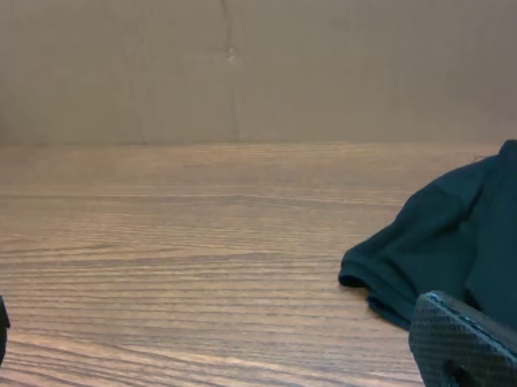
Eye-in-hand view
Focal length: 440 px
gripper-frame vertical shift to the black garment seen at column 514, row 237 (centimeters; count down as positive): 14.5
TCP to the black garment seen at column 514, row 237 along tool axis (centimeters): 23.4
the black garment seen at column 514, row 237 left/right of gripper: right
